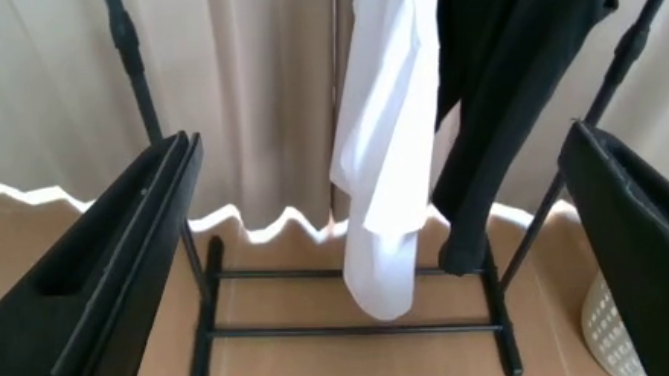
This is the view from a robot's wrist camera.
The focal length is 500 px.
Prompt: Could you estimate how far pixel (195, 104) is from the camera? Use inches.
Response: Pixel (195, 104) sits about 45 in away.

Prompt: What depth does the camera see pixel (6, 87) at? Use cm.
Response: 117 cm from the camera.

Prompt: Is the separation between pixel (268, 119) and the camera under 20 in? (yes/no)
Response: no

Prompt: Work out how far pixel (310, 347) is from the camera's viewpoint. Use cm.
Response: Looks like 131 cm.

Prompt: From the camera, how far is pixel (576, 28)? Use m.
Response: The camera is 0.54 m from pixel (576, 28).

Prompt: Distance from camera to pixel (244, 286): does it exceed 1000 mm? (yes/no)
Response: yes

